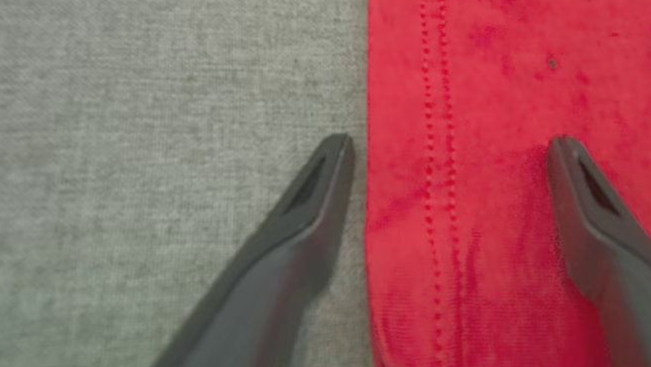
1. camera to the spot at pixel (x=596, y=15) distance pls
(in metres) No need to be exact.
Somewhere near 0.10 m.
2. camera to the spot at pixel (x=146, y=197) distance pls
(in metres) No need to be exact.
Somewhere near 0.09 m.
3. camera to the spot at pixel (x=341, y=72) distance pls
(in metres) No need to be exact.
Somewhere near 0.10 m.
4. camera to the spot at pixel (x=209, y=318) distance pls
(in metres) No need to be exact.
Somewhere near 0.07 m.
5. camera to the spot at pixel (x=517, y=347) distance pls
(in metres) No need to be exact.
Somewhere near 0.08 m.
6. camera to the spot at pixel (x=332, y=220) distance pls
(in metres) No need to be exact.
Somewhere near 0.09 m.
